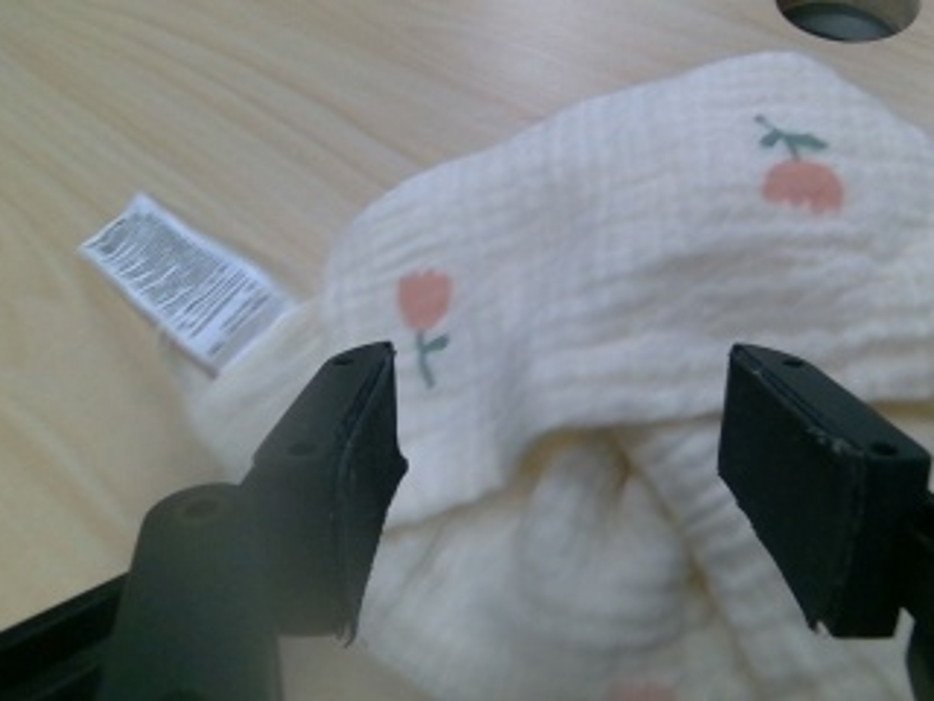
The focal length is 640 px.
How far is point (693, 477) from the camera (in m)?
0.125
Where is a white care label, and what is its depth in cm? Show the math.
Location: (202, 293)
Edges: (145, 315), (218, 243)
Size in pixels = sqrt((218 - 145)**2 + (315 - 243)**2) = 103 px
Real size ~ 3.2 cm
Distance from the camera = focal length * real size / size in pixels = 640 * 3.2 / 103 = 19.9 cm
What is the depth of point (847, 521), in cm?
6.9
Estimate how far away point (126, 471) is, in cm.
17.1
